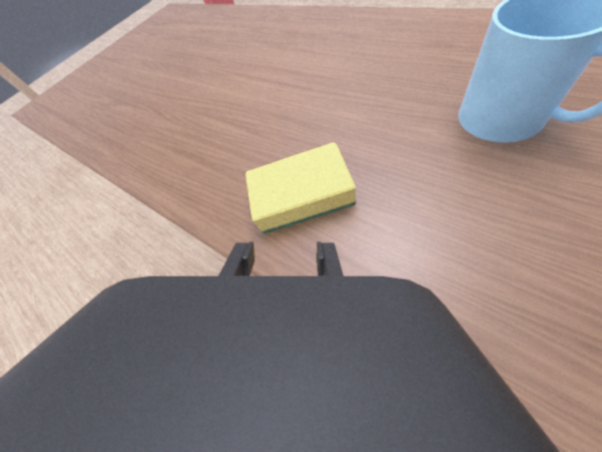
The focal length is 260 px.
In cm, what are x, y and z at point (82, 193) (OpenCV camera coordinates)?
(-144.1, -21.4, 168.4)

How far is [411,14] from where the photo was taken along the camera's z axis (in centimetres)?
46.0

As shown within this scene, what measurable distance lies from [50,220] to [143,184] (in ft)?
5.974

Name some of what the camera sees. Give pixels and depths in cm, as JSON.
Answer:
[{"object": "sponge", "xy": [299, 188], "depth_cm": 27.3}, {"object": "mug", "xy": [530, 67], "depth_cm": 22.0}]

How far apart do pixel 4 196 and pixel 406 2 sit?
337.6 cm

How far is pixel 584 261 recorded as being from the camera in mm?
211

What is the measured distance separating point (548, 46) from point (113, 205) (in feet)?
6.233

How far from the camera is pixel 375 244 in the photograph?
0.846 ft

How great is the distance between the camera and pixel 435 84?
0.355 meters

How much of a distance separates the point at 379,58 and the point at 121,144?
1.531 ft

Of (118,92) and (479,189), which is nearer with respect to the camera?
(479,189)

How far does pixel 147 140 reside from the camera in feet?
1.458

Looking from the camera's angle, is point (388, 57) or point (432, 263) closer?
point (432, 263)

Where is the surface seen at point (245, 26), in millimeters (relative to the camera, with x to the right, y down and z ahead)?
(-127, -461, 592)

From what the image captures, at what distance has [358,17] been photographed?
0.497m

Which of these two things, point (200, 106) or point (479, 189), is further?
point (200, 106)

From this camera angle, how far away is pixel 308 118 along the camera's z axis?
0.379 metres

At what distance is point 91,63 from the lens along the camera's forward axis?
2.277 ft
